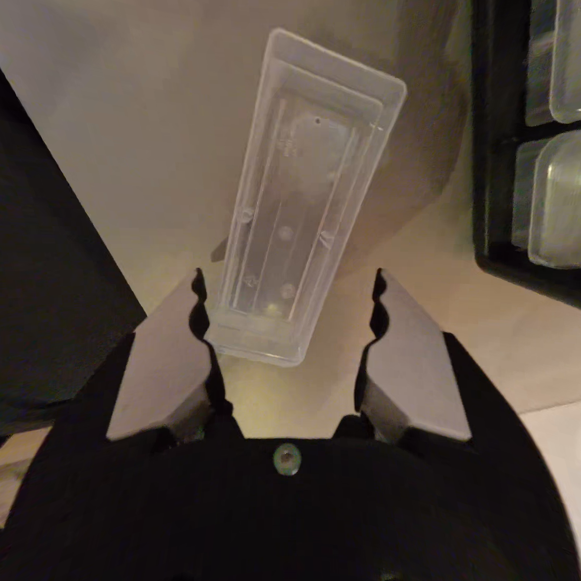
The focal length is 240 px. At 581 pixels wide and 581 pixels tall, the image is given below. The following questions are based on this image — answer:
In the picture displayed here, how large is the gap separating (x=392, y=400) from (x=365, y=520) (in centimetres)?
2.9

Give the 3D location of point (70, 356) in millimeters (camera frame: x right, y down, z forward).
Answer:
(-173, 52, 192)

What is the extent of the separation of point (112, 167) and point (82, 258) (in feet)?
0.206

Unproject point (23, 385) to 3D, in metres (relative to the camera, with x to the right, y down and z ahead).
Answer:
(-0.222, 0.079, 0.203)

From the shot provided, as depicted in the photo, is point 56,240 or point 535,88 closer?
point 535,88

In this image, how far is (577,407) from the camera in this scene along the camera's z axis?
0.215 meters

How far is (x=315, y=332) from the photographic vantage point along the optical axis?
0.601 ft

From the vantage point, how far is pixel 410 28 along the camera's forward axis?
12.0 centimetres

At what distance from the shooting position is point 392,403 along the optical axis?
0.210ft

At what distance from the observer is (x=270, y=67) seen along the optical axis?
114mm

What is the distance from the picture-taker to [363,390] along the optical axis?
0.251 feet

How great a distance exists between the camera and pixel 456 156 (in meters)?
0.142

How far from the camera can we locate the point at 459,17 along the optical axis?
11.9cm

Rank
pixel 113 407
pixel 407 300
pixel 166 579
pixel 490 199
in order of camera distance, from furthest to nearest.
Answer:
pixel 490 199 > pixel 407 300 > pixel 113 407 > pixel 166 579

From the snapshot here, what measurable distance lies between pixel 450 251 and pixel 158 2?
0.206m

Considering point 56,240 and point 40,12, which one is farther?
point 56,240

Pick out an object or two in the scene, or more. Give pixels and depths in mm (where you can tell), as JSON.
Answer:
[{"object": "beige tabletop", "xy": [126, 126], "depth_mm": 131}, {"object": "small clear plastic drawer", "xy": [301, 201]}]
